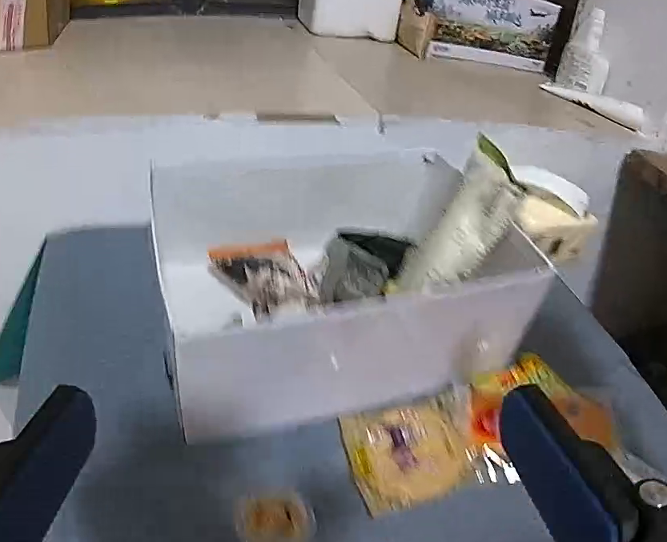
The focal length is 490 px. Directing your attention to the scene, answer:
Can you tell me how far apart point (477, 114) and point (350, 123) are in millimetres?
190

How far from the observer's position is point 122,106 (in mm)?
452

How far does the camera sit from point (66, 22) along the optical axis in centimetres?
72.6

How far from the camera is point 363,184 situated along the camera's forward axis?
48.5cm

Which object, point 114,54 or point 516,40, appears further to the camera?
point 516,40

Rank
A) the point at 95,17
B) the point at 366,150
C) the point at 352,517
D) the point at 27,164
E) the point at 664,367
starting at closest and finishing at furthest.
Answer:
1. the point at 352,517
2. the point at 27,164
3. the point at 366,150
4. the point at 95,17
5. the point at 664,367

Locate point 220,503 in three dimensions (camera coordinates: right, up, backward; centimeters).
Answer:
(-7.2, -15.5, -29.3)

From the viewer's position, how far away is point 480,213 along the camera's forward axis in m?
0.40

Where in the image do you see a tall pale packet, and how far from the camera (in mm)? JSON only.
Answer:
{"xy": [459, 219], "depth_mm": 407}

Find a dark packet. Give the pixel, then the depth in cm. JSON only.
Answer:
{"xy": [359, 263], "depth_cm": 38.2}

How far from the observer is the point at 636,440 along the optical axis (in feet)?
1.24

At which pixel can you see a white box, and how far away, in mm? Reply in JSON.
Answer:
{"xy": [351, 373], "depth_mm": 331}

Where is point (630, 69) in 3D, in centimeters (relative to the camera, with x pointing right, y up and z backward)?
(54.5, 35.3, -71.8)

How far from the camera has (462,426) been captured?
0.36 m

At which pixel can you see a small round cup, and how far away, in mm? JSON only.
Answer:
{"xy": [275, 521], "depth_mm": 266}

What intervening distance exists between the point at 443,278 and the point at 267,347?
183 millimetres

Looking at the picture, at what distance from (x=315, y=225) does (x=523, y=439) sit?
411 millimetres

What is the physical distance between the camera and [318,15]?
77.5 cm

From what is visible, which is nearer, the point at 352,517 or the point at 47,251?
the point at 352,517

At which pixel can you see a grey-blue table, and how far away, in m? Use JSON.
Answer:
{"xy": [118, 413], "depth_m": 0.330}

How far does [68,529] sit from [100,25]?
32.16 inches

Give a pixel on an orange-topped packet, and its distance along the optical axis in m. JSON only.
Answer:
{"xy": [267, 271], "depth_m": 0.409}

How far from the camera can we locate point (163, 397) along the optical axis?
350 millimetres
